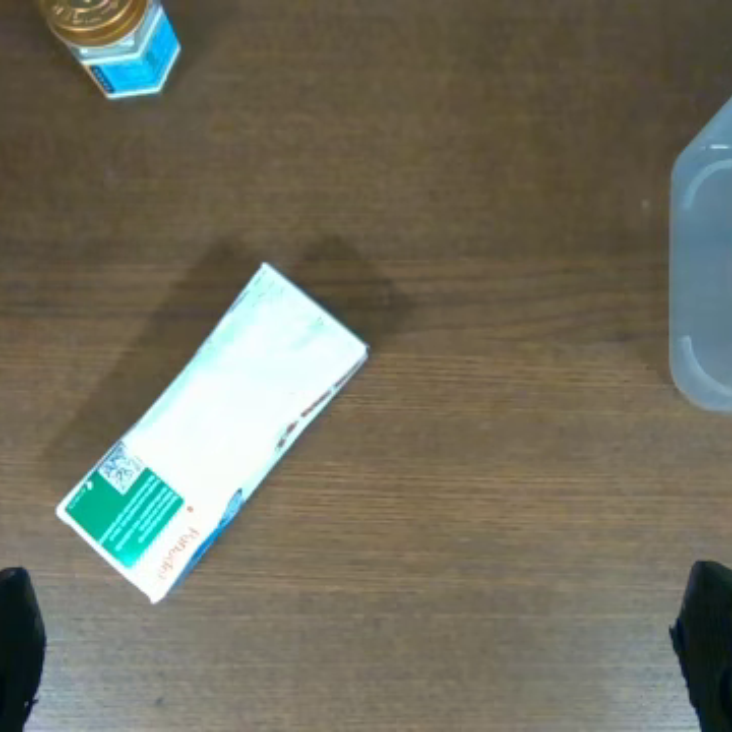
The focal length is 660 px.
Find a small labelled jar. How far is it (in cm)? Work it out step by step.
Pixel: (116, 37)
Endpoints: (70, 49), (179, 49)
Span in the image = 179 - 70 = 109 px
Physical span: about 4.5 cm
Distance = focal length * physical span / span in the image = 660 * 4.5 / 109 = 27.2 cm
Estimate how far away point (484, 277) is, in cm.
27.6
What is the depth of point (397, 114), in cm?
28.6
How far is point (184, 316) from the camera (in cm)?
27.6
